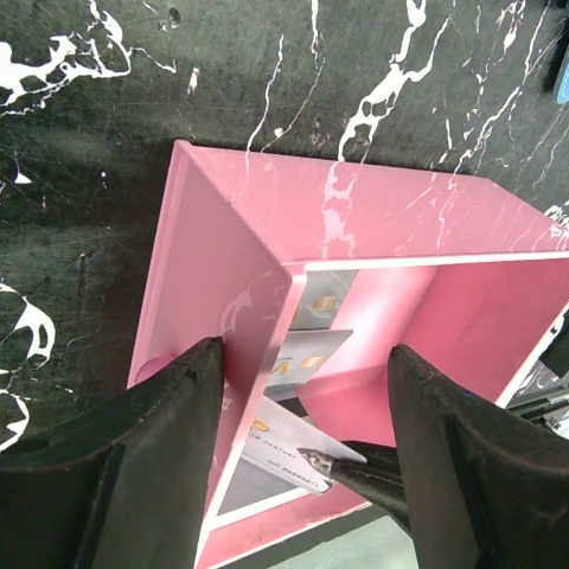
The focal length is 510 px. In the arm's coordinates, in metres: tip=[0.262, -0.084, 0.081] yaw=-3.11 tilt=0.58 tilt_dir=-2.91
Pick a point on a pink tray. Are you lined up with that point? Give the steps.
Pink tray: pixel (364, 224)
Where the gripper would land: (208, 230)
Gap right in the picture ≈ 0.031 m
Gap up in the picture ≈ 0.025 m
Picture right, in the arm's axes = (cos(yaw), sin(yaw)) = (cos(-3.11), sin(-3.11)) = (-1.000, -0.032)
Picture up, in the arm's axes = (-sin(yaw), cos(yaw)) = (0.032, -1.000)
Move = gap right × picture right + gap up × picture up = 0.031 × (-1.000, -0.032) + 0.025 × (0.032, -1.000) = (-0.030, -0.026) m
Target = tip + move = (0.262, -0.084) + (-0.030, -0.026) = (0.232, -0.110) m
Length of the move = √((-0.030)² + (-0.026)²) = 0.040 m
Lined up (within 0.02 m)? 0.040 ≥ 0.02, so no
